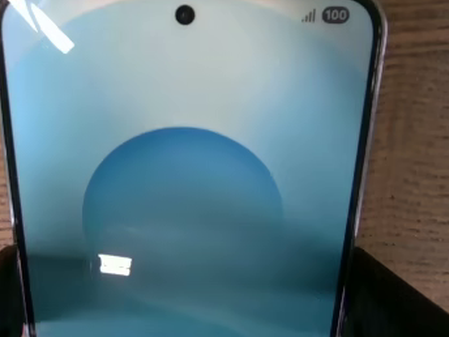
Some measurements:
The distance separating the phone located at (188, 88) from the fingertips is 4cm.
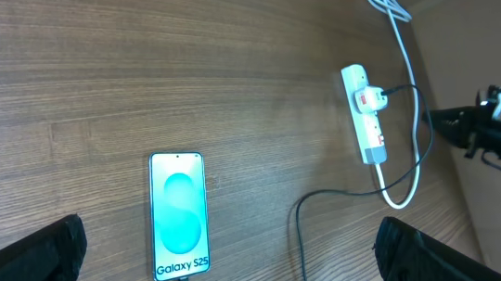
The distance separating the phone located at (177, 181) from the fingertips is 28cm.
